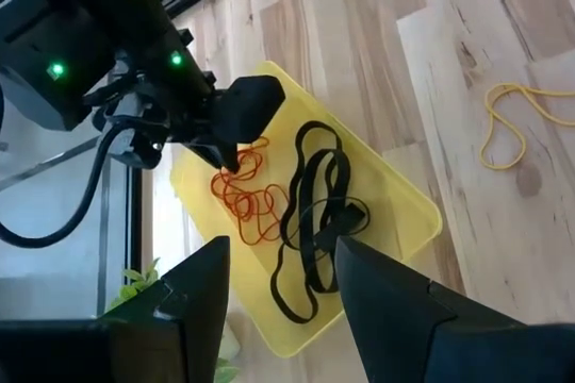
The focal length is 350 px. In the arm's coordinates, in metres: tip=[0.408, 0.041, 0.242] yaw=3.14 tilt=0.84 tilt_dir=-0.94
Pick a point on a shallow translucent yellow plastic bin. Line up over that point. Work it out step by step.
Shallow translucent yellow plastic bin: at (406, 225)
Spot straight below the gripper: (425, 282)
Error right in the picture ~ -0.010 m
Error up in the picture ~ 0.053 m
Picture right, in the arm's axes = (cos(yaw), sin(yaw)) = (cos(3.14), sin(3.14)) = (-1.000, 0.002)
Picture up, in the arm's axes = (-sin(yaw), cos(yaw)) = (-0.002, -1.000)
Move = error right * picture right + error up * picture up = -0.010 * (-1.000, 0.002) + 0.053 * (-0.002, -1.000) = (0.010, -0.053) m
Target = tip + move = (0.408, 0.041) + (0.010, -0.053) = (0.418, -0.012) m
Length of the move = sqrt(0.010**2 + (-0.053)**2) = 0.054 m
Already lined up (within 0.02 m)? 0.054 >= 0.02, so no
